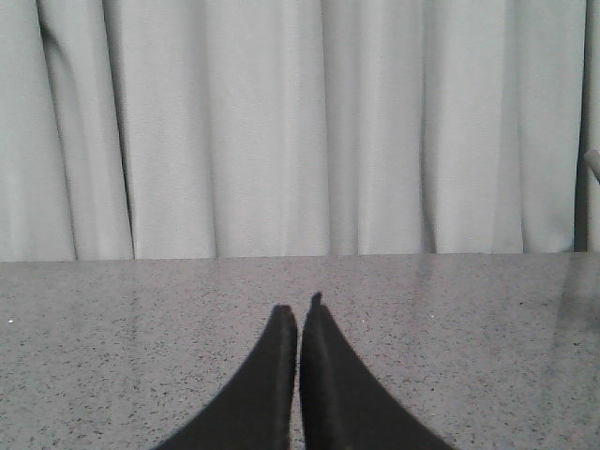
Answer this for the image: the point at (x=427, y=136) closer to the camera than the point at (x=152, y=325)? Yes or no?
no
Measure how far the point at (x=528, y=355) and the point at (x=278, y=187) are from each other. Report lengths in metres. Number only.
0.350
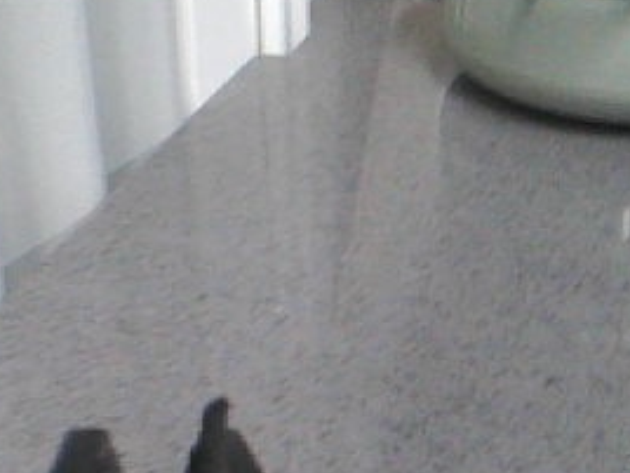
Answer this for the image: the point at (x=586, y=403) closer to the camera than the point at (x=386, y=43)? Yes or no?
yes
Measure how far the point at (x=586, y=403) and the point at (x=471, y=274) are from each other. Report lengths in metres. Number only.
0.109
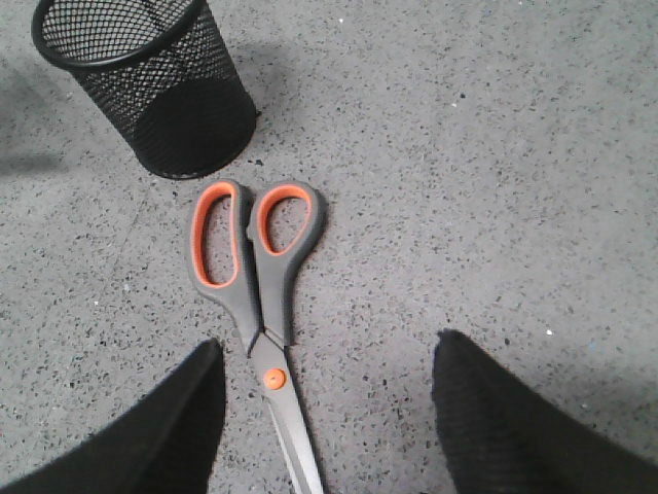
Answer this for the image: the point at (x=73, y=209) closer to the camera than the point at (x=270, y=332)? Yes or no?
no
Measure how far the point at (x=195, y=470) and the point at (x=73, y=209) are from each other. Report lengths in metres. Number only.
0.268
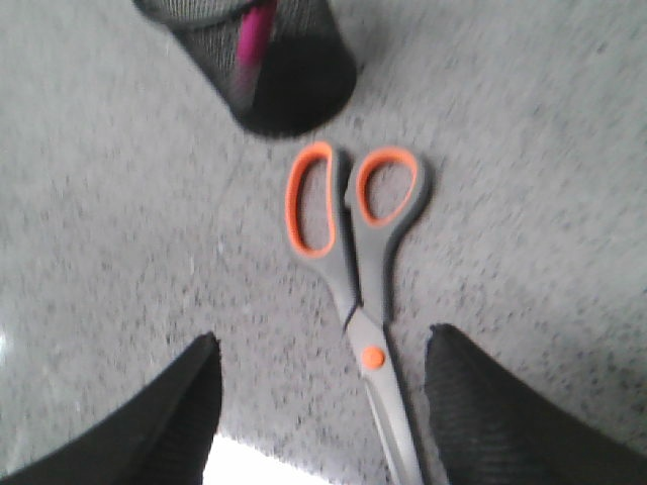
Answer this for the image: the point at (x=357, y=304) closer to the camera than the point at (x=458, y=80)? Yes or no?
yes
Measure how far the point at (x=458, y=80) and the point at (x=67, y=314) are from each other. Report lengths in metres. Number only.
0.252
